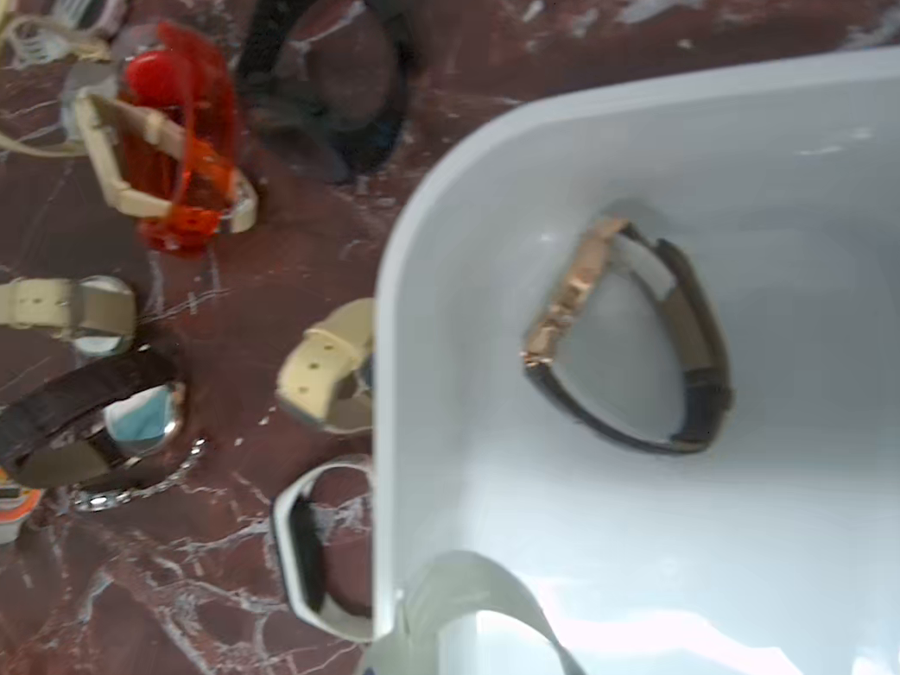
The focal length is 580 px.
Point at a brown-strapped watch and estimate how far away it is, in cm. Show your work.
Position in the image: (617, 248)
Opposite edges: (552, 292), (732, 393)
Apparent span = sqrt((732 - 552)^2 + (393 - 292)^2) = 206 px
Actual span ≈ 6.0 cm
Distance from the camera = focal length * actual span / apparent span = 580 * 6.0 / 206 = 16.9 cm
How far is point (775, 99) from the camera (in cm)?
12.9
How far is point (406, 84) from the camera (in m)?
0.21
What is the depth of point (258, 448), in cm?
25.0
